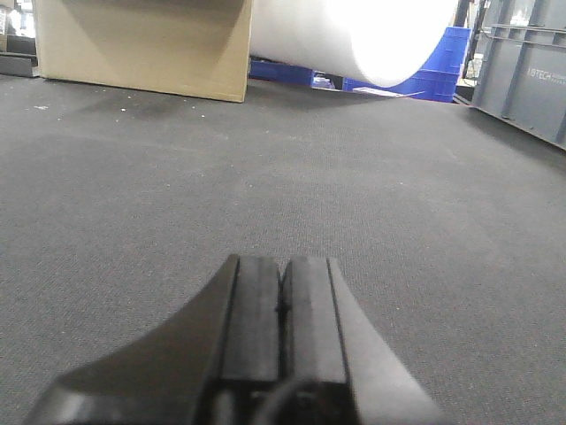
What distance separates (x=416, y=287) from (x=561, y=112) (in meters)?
0.738

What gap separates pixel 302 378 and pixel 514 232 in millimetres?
517

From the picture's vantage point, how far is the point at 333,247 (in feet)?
1.387

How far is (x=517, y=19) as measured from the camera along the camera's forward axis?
1.081 m

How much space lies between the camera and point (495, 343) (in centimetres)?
32.1

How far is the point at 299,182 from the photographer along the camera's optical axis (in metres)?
0.575

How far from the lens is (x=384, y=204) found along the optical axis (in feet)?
1.757

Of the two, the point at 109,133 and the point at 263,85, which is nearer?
the point at 109,133

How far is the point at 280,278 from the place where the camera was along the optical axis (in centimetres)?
10.6

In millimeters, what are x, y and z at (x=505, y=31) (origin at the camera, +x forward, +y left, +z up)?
(1123, -595, 413)

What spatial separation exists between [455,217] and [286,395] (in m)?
0.509

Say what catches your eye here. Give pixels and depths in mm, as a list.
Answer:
- cardboard box [141,44]: 948 mm

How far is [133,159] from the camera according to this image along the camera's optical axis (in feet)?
1.936

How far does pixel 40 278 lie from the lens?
1.080 feet

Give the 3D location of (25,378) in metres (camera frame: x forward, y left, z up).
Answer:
(0.247, 0.138, -0.103)

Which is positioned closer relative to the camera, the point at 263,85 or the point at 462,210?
the point at 462,210

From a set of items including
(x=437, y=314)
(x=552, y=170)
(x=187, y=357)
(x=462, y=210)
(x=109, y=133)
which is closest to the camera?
(x=187, y=357)

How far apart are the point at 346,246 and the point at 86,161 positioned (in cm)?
35.4
